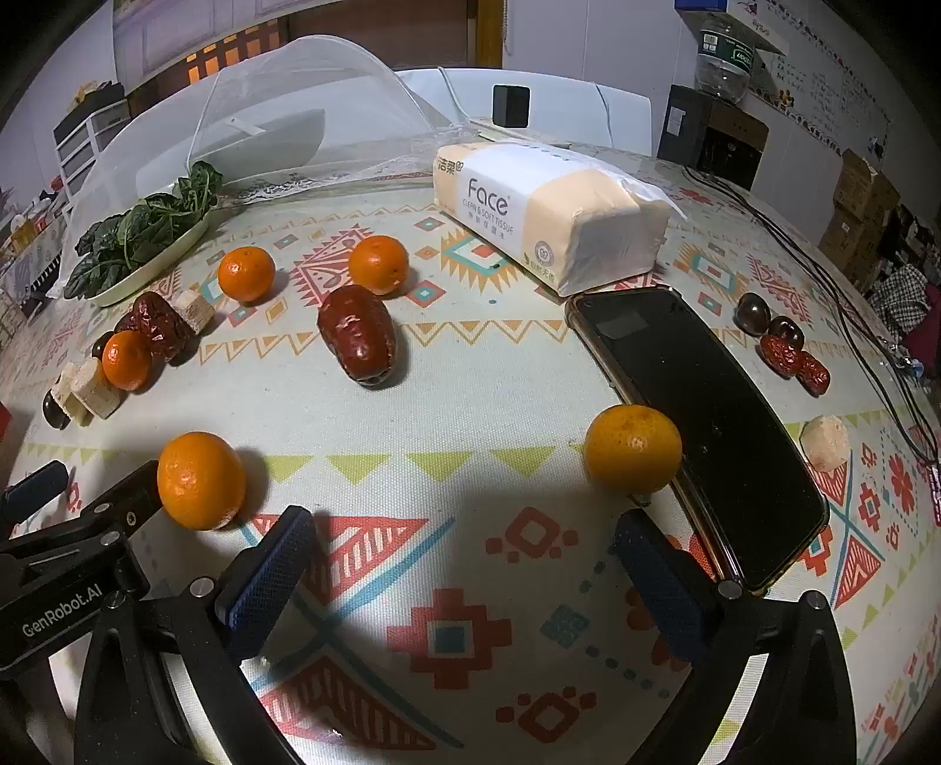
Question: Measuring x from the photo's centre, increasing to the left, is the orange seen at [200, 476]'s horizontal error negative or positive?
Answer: Positive

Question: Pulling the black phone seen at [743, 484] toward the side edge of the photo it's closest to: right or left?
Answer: Right

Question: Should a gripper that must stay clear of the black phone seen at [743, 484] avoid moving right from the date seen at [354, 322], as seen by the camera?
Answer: Yes

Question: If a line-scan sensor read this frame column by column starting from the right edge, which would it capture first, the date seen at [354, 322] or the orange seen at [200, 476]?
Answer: The date

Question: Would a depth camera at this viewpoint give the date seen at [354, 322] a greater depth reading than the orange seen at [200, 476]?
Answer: Yes

